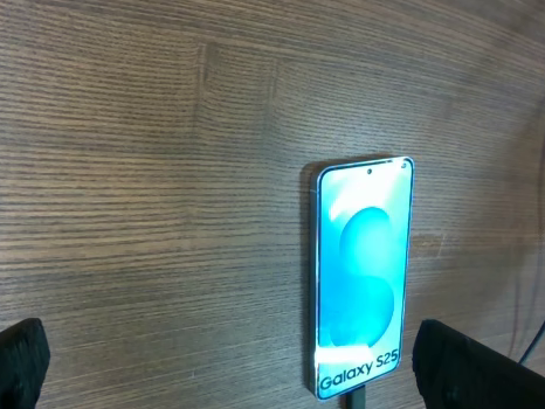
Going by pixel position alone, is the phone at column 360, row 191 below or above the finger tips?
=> In the photo, the phone at column 360, row 191 is above the finger tips.
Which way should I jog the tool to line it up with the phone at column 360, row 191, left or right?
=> Looks like right.
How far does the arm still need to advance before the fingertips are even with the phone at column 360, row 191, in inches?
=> Roughly 4.7in.
